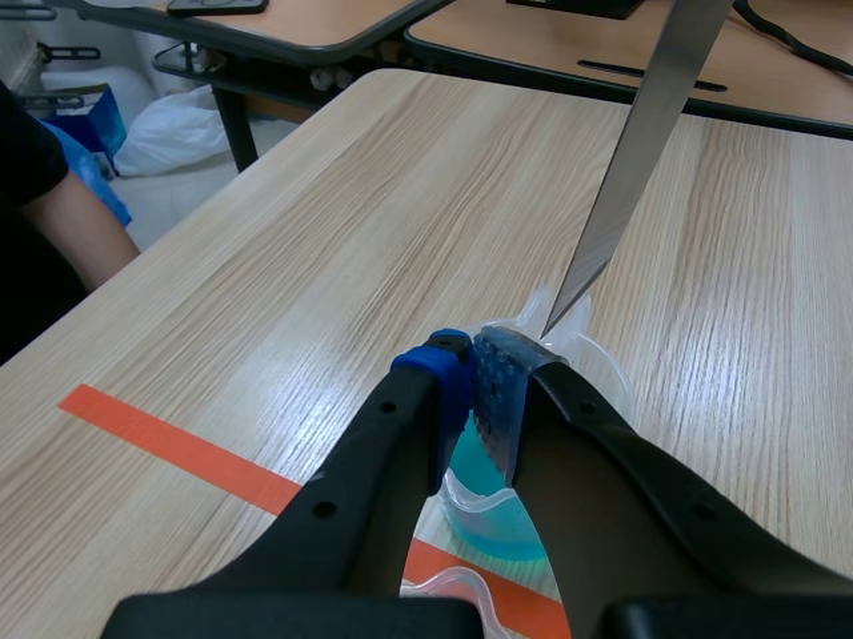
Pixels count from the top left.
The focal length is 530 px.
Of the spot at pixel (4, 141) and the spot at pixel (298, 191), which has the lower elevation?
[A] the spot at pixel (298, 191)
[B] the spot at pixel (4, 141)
A
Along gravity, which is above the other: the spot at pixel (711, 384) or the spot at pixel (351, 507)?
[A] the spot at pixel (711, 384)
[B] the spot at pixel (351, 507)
B
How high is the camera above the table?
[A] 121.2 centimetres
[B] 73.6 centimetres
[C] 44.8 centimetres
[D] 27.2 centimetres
D
